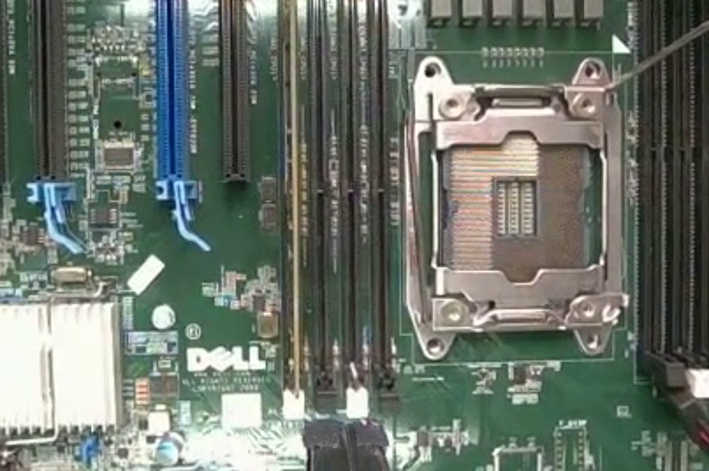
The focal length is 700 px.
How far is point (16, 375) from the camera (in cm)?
22.6
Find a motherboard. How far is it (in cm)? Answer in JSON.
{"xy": [306, 150], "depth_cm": 23.5}
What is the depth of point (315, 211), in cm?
23.6
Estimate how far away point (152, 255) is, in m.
0.235
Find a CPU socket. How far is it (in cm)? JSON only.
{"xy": [512, 167], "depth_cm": 23.8}
